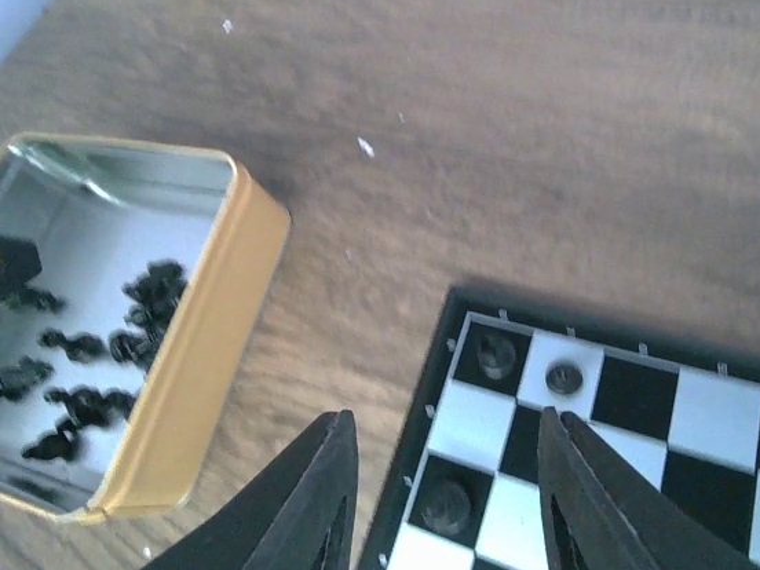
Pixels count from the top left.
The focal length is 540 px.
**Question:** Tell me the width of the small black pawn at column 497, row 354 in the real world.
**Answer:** 0.7 inches

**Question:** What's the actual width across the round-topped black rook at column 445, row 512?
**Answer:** 0.8 inches

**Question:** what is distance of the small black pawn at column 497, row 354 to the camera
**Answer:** 9.7 inches

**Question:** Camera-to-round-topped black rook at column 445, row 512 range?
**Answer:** 8.8 inches

